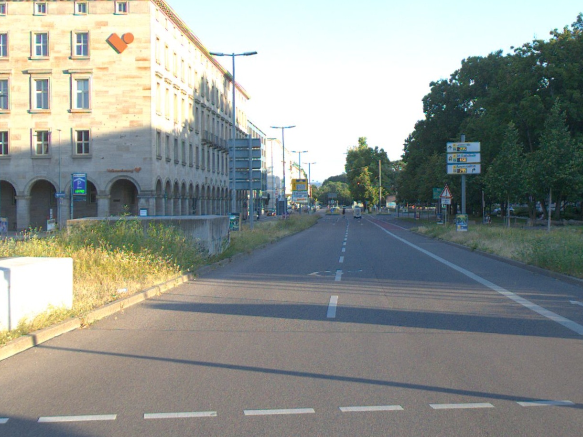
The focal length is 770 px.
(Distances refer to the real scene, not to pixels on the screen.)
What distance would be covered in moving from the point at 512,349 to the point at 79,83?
6554 centimetres

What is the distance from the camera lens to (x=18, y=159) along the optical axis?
6960cm

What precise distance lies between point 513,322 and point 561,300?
3.21 metres

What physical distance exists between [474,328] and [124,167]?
202 feet

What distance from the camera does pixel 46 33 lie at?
69325mm

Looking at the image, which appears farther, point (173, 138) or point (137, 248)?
point (173, 138)

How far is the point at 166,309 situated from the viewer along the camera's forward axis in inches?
480

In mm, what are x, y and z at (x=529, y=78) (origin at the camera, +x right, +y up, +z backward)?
(20837, 11678, -66132)

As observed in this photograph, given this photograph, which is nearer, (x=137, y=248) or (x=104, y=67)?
(x=137, y=248)

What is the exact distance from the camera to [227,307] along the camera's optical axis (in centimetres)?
1253

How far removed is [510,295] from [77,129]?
6011 centimetres

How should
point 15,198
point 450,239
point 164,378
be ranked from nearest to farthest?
point 164,378 → point 450,239 → point 15,198

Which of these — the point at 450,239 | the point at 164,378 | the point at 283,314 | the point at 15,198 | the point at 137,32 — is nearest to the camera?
the point at 164,378

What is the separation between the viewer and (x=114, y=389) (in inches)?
264

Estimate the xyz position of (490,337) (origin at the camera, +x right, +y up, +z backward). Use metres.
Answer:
(2.45, -1.41, -9.43)

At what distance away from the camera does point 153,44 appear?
69092 millimetres

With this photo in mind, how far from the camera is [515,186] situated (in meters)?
46.0

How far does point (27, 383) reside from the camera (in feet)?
22.8

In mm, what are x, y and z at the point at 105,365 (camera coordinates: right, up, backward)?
(-1820, -1375, -7774)

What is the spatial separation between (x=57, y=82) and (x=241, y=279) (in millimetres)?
56464

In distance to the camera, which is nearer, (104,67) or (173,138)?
(104,67)

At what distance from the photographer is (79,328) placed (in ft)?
31.0

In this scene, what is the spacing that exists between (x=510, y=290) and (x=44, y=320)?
9.71m
